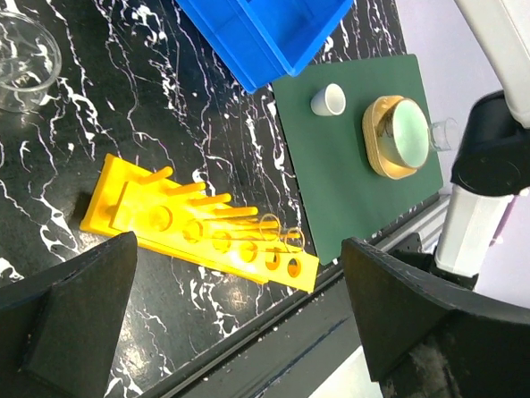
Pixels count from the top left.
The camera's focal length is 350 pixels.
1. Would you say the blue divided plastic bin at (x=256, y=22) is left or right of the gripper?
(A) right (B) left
A
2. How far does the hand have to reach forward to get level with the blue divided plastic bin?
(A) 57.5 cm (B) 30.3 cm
B
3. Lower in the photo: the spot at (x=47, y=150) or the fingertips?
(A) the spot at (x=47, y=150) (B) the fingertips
B
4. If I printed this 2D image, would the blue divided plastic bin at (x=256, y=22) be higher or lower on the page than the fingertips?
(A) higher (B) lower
A
